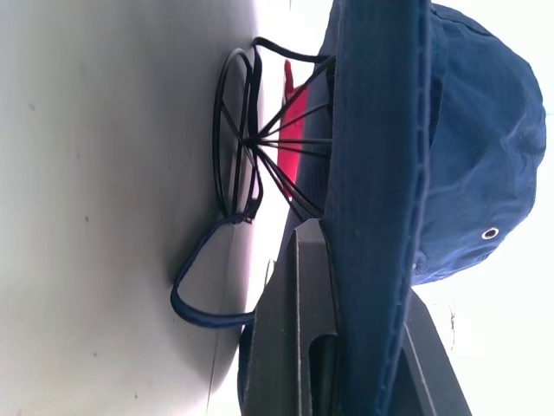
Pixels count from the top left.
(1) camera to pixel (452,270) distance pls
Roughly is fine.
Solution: 19 cm
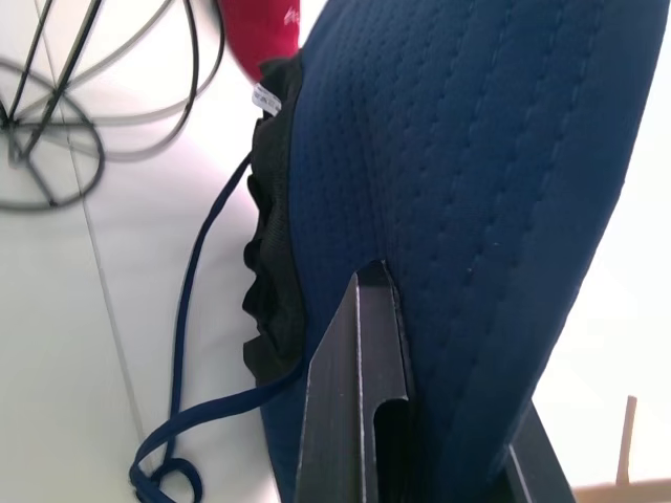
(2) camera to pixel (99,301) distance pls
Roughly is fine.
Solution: 28 cm
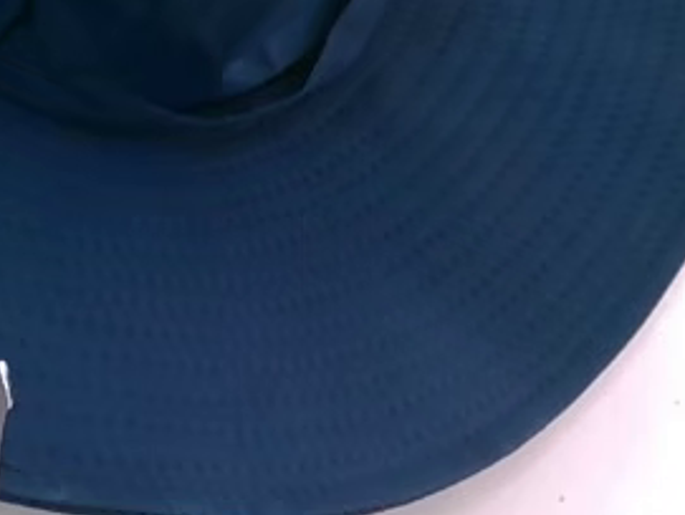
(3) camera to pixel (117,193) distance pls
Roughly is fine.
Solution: 18 cm
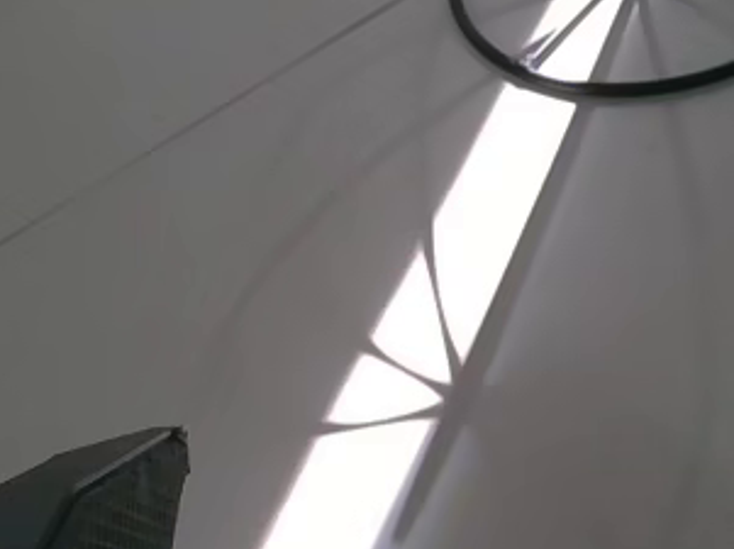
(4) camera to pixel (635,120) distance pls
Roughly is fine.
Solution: 25 cm
